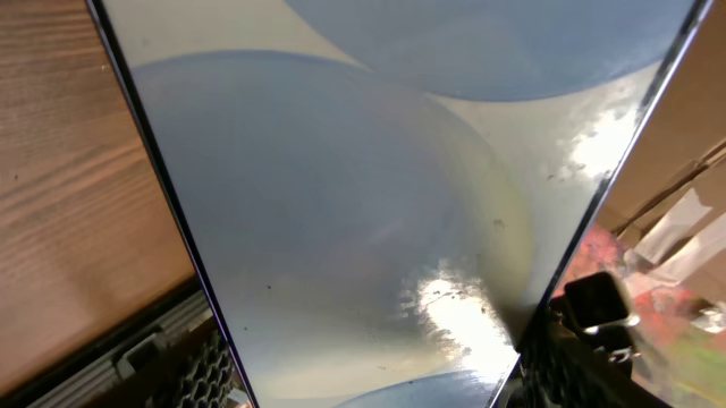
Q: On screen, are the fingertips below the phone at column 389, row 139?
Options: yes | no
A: yes
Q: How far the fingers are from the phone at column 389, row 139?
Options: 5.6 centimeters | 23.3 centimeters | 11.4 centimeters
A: 5.6 centimeters
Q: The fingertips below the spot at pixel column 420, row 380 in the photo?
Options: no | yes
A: no
